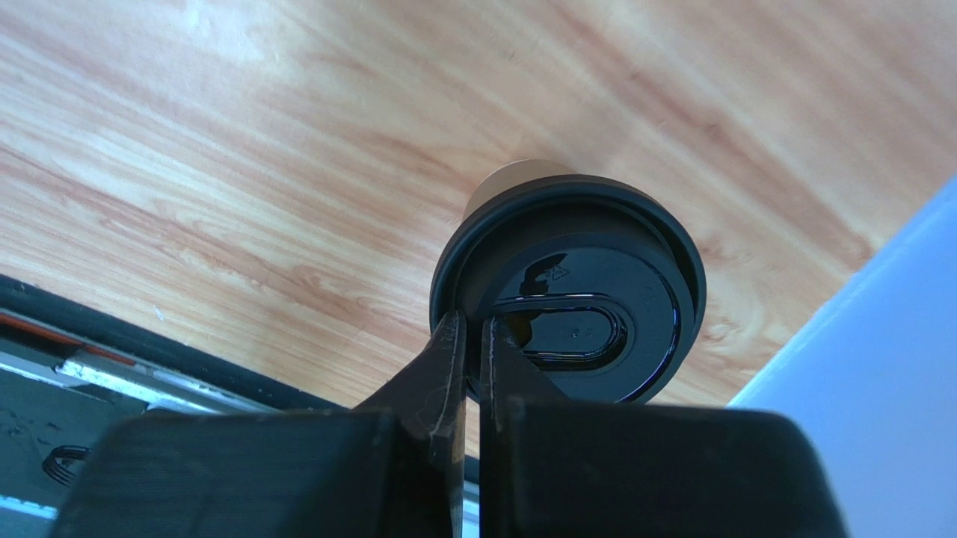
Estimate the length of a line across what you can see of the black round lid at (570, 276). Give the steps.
Actual span ≈ 7.6 cm
Edges: (463, 222), (694, 339)
Span in the image = √((694 - 463)² + (339 - 222)²) = 259 px
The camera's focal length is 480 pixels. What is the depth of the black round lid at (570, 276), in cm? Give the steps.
Distance from the camera = focal length × actual span / span in the image = 480 × 7.6 / 259 = 14.1 cm
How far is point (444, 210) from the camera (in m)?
0.261
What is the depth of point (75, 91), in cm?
21.9
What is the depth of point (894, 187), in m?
0.283
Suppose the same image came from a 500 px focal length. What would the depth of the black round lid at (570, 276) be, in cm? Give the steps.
Distance from the camera = focal length × actual span / span in the image = 500 × 7.6 / 259 = 14.7 cm
